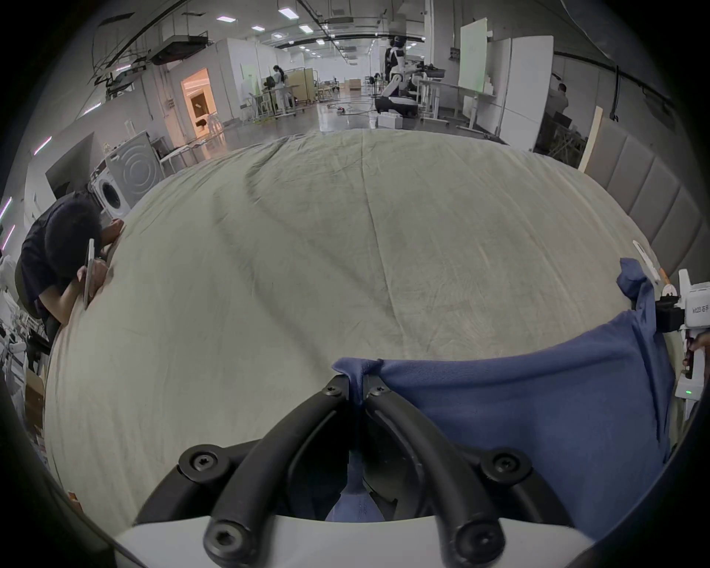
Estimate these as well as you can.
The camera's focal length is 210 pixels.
For this photo, is the point at (281, 366) or the point at (325, 110) closer to the camera? point at (281, 366)
Estimate the camera's range to the point at (290, 215). Measure in centimetres. Roughly is fine. 25
What's the additional depth of the point at (458, 289) compared with the point at (457, 410)? Measure in centimetres. Roughly is fine. 6
Guess how far the point at (490, 352) is from the lens. Measure in centimetres. Roughly is fine. 14
What's the length of the vector from the point at (457, 410) to the point at (325, 110)? Measure in centimetres. Roughly is fine. 518
Please determine how far apart the point at (216, 357) and the point at (458, 289) are. Measure in centimetres. Roughly is fine. 22
What's the range from the camera to the point at (216, 357)? Measure in centimetres. Roughly is fine. 14
Say how far the point at (281, 366) is from the point at (490, 352). Measure in centimetres. Roughly is fine. 16
